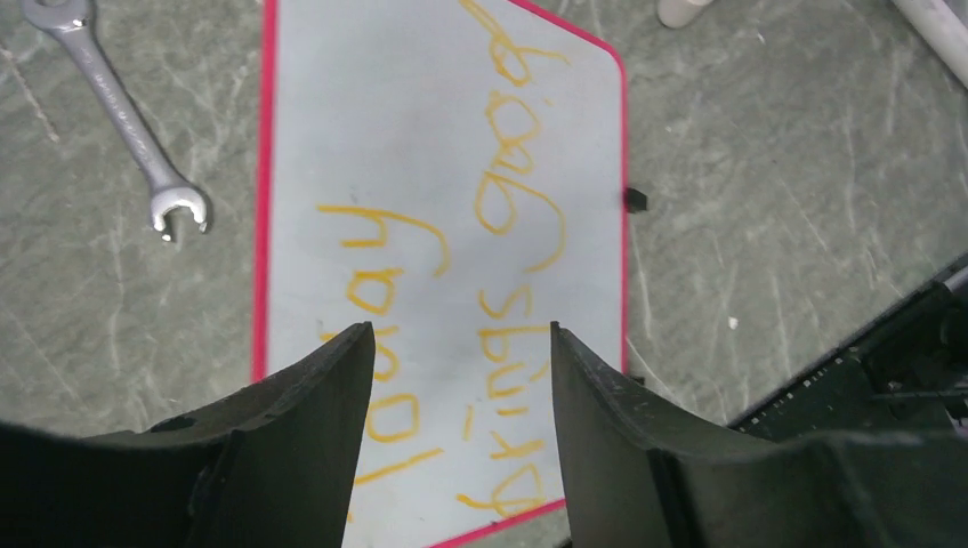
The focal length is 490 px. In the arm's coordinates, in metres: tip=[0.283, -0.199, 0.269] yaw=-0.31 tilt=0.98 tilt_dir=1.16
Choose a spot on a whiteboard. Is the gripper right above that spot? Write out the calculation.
Whiteboard: at (442, 219)
Where the gripper would land: (437, 326)
Error right in the image ≈ 0.001 m
Error up in the image ≈ 0.061 m
Image right, in the arm's axes = (cos(yaw), sin(yaw)) = (cos(-0.31), sin(-0.31)) = (0.952, -0.305)
Image up, in the arm's axes = (-sin(yaw), cos(yaw)) = (0.305, 0.952)
Move = error right · image right + error up · image up = 0.001 · (0.952, -0.305) + 0.061 · (0.305, 0.952) = (0.020, 0.058) m
Target = tip + move = (0.283, -0.199) + (0.020, 0.058) = (0.303, -0.141) m
Distance to move = √(0.020² + 0.058²) = 0.061 m
Lined up (within 0.02 m)? 0.061 ≥ 0.02, so no
